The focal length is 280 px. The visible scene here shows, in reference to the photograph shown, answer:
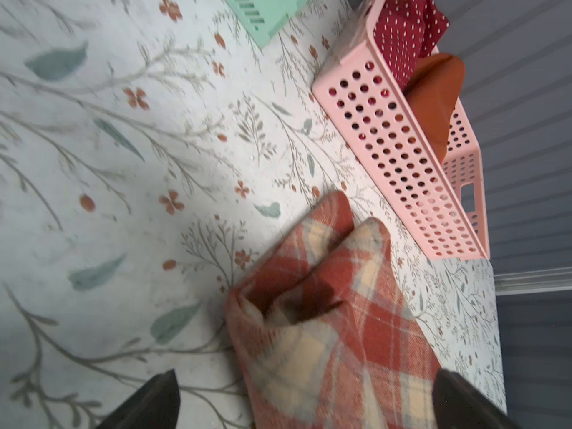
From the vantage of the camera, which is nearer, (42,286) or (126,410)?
(126,410)

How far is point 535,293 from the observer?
668 mm

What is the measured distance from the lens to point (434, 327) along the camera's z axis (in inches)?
15.37

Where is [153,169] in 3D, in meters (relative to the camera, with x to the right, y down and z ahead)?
(-0.078, -0.025, 0.173)

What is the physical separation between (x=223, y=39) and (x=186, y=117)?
8.6cm

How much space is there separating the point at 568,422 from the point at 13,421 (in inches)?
32.44

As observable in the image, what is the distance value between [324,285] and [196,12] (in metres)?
0.220

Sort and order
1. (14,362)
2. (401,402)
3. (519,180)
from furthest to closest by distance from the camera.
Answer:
(519,180), (401,402), (14,362)

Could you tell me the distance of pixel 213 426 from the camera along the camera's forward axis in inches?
6.20

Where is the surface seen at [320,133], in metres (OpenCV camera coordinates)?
(0.039, -0.081, 0.306)

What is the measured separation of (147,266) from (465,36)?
1.698ft

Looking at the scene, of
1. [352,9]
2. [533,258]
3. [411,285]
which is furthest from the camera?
[533,258]

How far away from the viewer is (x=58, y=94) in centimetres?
15.1

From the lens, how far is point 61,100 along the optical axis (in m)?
0.151

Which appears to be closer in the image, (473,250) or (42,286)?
(42,286)

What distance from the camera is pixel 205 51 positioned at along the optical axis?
8.82 inches

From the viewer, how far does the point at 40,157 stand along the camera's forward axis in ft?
0.456

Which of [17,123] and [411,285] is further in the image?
[411,285]

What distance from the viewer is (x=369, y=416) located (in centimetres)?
17.7

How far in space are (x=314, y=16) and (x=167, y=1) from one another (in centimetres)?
20.8

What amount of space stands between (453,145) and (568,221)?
0.997 ft

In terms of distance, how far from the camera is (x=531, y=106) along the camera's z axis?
1.461 feet

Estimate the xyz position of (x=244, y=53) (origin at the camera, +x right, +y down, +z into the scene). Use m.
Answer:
(-0.035, -0.130, 0.253)
